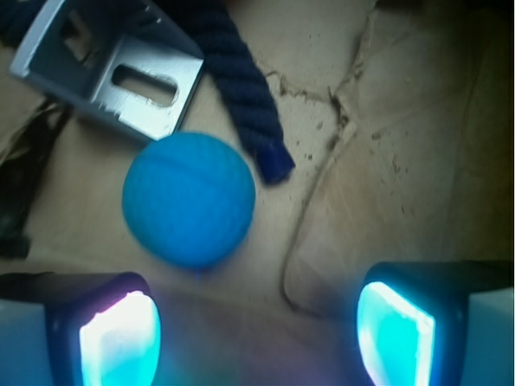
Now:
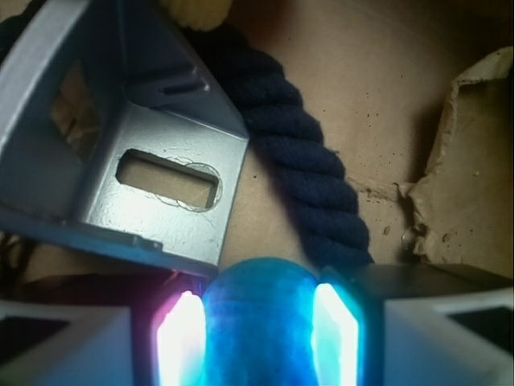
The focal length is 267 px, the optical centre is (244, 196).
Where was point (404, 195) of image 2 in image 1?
[333, 95]
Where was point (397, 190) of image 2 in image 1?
[329, 93]
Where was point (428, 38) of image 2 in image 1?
out of view
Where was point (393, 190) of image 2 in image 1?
[326, 93]
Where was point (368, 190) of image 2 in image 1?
[305, 93]
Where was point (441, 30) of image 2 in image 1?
out of view
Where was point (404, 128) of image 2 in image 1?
[343, 46]
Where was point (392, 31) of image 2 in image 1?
out of view
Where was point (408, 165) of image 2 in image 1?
[344, 75]
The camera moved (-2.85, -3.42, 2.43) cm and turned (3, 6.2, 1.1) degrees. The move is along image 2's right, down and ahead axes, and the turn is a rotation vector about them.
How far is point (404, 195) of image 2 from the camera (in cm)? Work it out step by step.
In image 1: (333, 95)
Lens distortion: small
Corrected for the turn = (333, 95) rotated by (-3, -6.2, -1.1) degrees = (299, 112)
Parallax in x = 299 - 404 = -105 px
Pixels from centre = 299 - 244 = 55 px
Depth = (focal length × move right - pixels from centre × move ahead) / parallax = (267 × (-2.85) - 55 × 2.43) / (-105) = (-760.95 - 133.65) / (-105) = -894.6 / (-105) = 8.5 cm
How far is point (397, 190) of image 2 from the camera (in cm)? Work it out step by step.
In image 1: (329, 93)
Lens distortion: small
Corrected for the turn = (329, 93) rotated by (-3, -6.2, -1.1) degrees = (295, 110)
Parallax in x = 295 - 397 = -102 px
Pixels from centre = 295 - 244 = 51 px
Depth = (focal length × move right - pixels from centre × move ahead) / parallax = (267 × (-2.85) - 51 × 2.43) / (-102) = (-760.95 - 123.93) / (-102) = -884.88 / (-102) = 8.7 cm
